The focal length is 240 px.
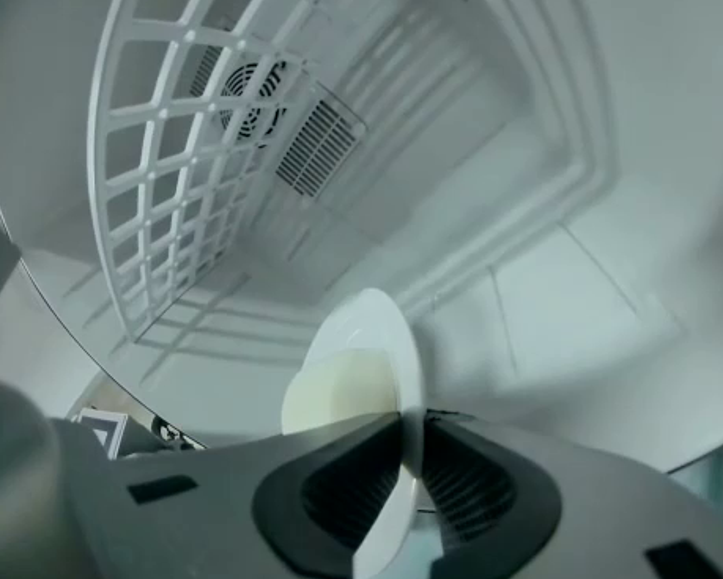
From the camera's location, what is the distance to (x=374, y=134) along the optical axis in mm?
182

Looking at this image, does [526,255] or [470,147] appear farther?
[470,147]

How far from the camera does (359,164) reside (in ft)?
0.665

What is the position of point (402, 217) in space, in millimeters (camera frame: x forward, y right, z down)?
(220, 38, -69)

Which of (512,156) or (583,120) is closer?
(583,120)

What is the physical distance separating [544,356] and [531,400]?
0.075ft

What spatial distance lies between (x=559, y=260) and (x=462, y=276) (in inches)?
3.51

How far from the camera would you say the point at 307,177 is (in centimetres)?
22.5

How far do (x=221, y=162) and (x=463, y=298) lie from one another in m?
0.205

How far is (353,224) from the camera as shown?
0.241 m

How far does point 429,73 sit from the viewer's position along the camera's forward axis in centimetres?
13.9

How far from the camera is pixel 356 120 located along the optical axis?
18.0 centimetres

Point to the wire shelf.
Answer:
(191,117)

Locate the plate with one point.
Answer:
[364, 343]

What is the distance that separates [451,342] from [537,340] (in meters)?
0.066

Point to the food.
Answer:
[328, 400]

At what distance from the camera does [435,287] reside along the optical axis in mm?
224

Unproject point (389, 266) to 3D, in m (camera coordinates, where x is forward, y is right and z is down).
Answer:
(0.258, 0.030, -0.025)

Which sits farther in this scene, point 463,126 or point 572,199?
point 463,126

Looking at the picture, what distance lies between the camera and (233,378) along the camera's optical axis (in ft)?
0.759
